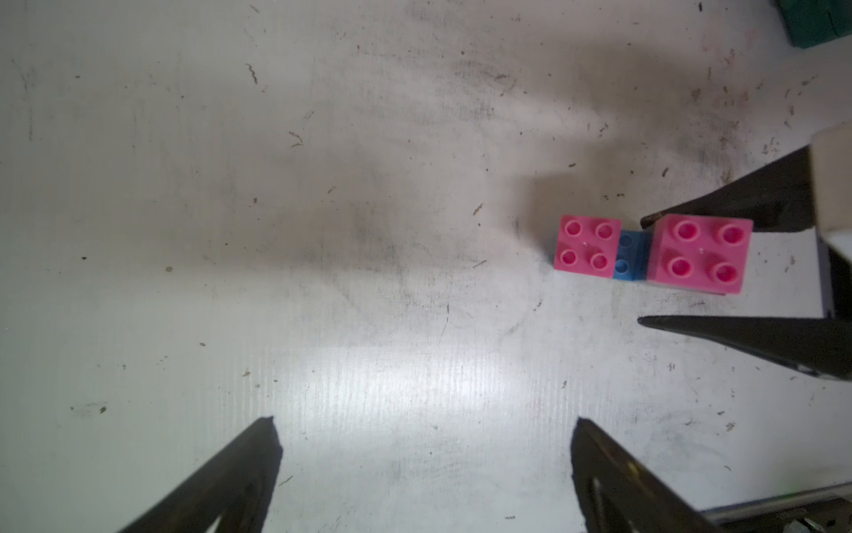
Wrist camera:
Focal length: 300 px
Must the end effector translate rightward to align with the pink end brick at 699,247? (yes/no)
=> Yes
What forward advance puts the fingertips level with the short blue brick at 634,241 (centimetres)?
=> 11.4 centimetres
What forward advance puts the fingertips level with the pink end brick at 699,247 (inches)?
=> 3.3 inches
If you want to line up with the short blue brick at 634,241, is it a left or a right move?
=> Right
